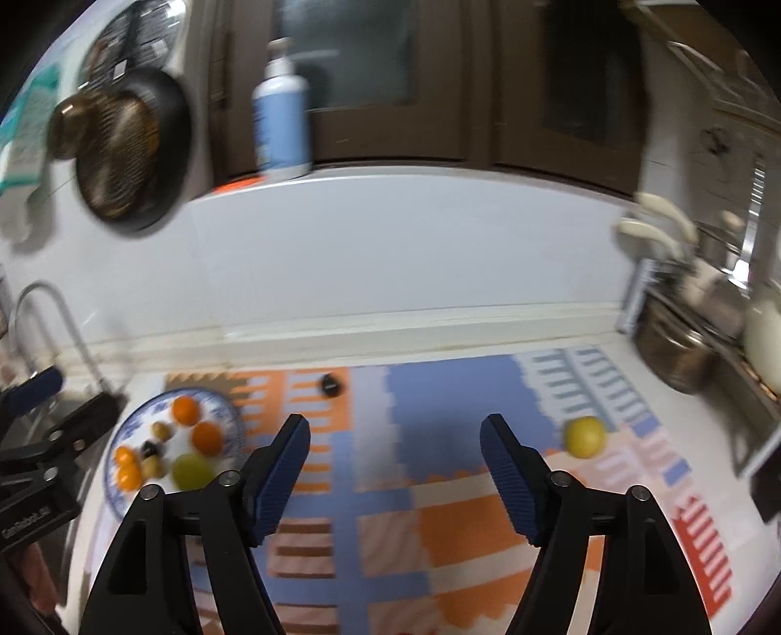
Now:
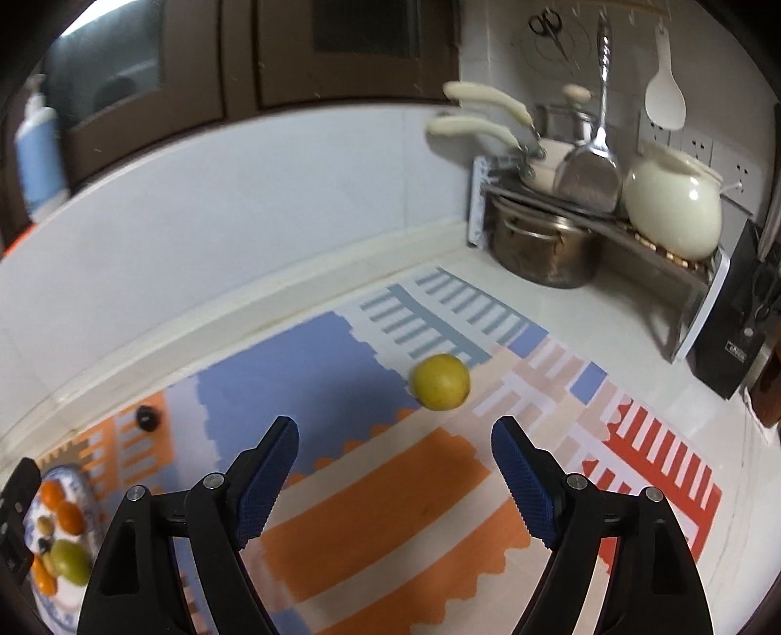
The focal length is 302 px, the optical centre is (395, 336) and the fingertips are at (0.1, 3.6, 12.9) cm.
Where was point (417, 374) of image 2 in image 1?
[570, 426]
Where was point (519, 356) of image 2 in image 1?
[636, 436]
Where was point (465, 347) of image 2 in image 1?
[602, 417]
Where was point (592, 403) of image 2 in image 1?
[673, 488]
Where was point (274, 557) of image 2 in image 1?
[426, 528]
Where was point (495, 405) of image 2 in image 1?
[611, 466]
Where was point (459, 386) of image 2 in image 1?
[596, 444]
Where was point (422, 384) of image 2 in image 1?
[573, 435]
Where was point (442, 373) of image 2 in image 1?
[589, 431]
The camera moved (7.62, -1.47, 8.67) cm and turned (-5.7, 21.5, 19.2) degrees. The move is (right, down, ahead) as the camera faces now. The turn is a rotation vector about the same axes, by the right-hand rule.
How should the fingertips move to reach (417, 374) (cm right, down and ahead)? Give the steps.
Same point in image 1: (570, 426)
Lens distortion: too large to triangulate
Depth by eye ≈ 25.0 cm
Right of the camera = (x − centre x) × depth ÷ focal length = (417 − 395) × 25.0 ÷ 302 = 1.8 cm
Down from the camera = (y − centre y) × depth ÷ focal length = (374 − 336) × 25.0 ÷ 302 = 3.1 cm
Offset = (right, down, depth) − fingertips = (1.8, 3.1, 25.0) − (0.1, 3.6, 12.9) = (1.7, -0.5, 12.1) cm
If I closed now, would that point be between the fingertips? no
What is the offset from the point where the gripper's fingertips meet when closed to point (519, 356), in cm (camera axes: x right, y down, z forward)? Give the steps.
Same point in image 1: (636, 436)
Lens distortion: too large to triangulate
Depth by eye ≈ 30.4 cm
Right of the camera ≈ 13.4 cm
Down from the camera ≈ 2.2 cm
Offset = (right, down, depth) − fingertips = (13.4, 2.2, 30.4) − (0.1, 3.6, 12.9) = (13.3, -1.4, 17.5) cm
If I closed now, would that point be between the fingertips? no
